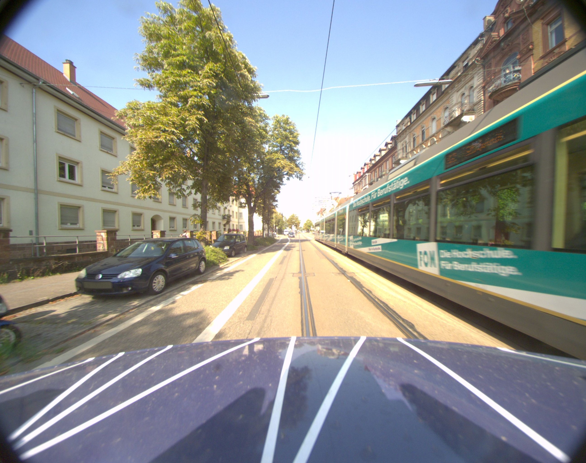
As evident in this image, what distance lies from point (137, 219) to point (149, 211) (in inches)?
61.7

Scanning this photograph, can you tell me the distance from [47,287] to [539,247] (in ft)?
36.5

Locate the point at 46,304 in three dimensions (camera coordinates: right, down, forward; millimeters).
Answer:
(-6002, 1697, 4976)

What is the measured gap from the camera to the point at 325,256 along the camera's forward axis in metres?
12.8

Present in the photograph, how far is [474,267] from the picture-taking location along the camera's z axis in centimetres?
299

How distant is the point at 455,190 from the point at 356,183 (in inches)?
2357

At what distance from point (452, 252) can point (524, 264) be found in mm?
1077

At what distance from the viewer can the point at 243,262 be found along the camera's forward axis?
11.9 metres

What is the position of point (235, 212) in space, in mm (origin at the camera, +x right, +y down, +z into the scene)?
(-13659, -4882, 47500)

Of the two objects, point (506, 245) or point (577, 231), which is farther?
point (506, 245)

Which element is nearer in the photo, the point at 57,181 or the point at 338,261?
the point at 338,261

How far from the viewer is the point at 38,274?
688cm

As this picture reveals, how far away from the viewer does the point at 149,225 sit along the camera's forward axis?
67.1 ft

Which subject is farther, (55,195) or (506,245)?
(55,195)

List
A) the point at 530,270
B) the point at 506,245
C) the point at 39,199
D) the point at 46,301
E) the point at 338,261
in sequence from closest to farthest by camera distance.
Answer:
the point at 530,270 → the point at 506,245 → the point at 46,301 → the point at 338,261 → the point at 39,199

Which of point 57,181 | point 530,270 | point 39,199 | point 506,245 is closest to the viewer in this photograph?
point 530,270

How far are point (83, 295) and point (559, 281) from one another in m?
7.91

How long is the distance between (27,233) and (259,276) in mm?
13742

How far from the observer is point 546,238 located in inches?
90.6

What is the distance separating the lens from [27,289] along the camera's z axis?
6.07 m

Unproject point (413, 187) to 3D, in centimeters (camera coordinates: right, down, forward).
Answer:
(268, -103, 462)

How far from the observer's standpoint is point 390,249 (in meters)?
5.74

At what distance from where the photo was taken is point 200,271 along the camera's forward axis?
26.4 ft
